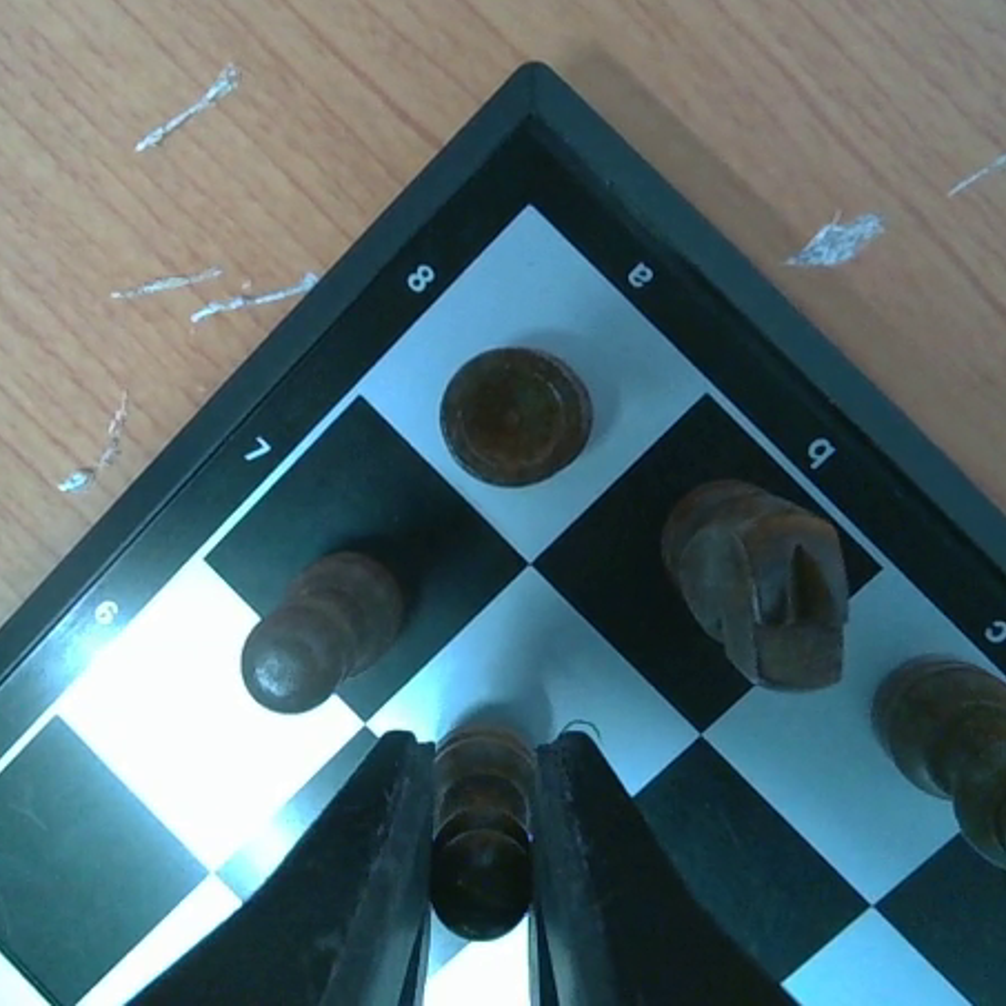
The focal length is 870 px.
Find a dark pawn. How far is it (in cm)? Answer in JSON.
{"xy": [336, 622], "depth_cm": 9.6}
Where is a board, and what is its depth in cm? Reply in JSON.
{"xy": [94, 796], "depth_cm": 12.2}
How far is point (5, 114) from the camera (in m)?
0.133
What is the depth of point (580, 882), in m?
0.061
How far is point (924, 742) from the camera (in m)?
0.098
